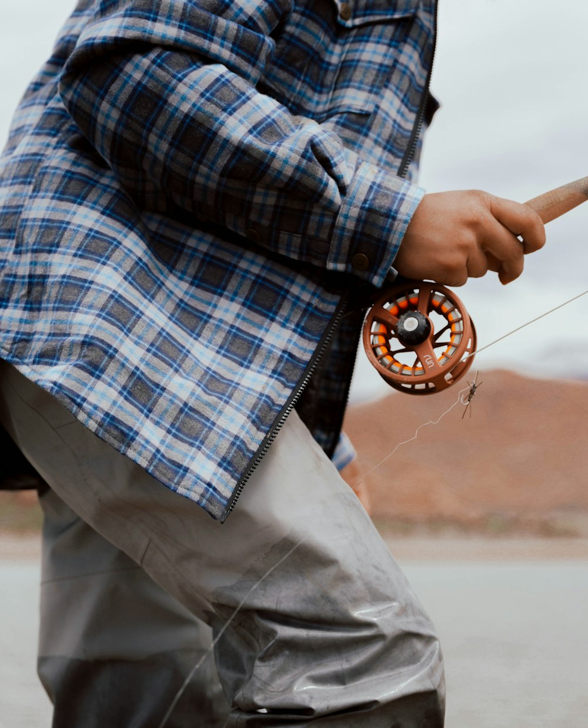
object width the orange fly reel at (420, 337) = 9.0 cm
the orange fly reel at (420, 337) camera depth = 92.9 cm
